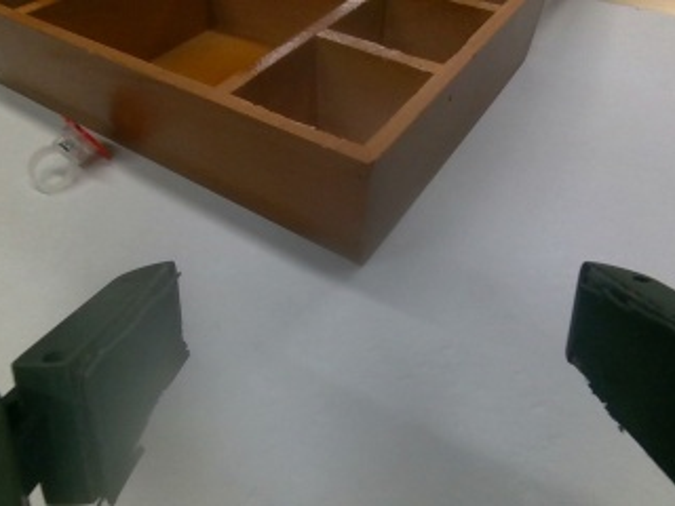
<question>I want the one farther from the camera, the spot at pixel x=393, y=443 or the spot at pixel x=207, y=203.</question>
<answer>The spot at pixel x=207, y=203</answer>
<question>How long would a straight line from the spot at pixel x=572, y=39 to the box seen at x=245, y=159 be (mm)?</question>
<answer>Approximately 244 mm</answer>
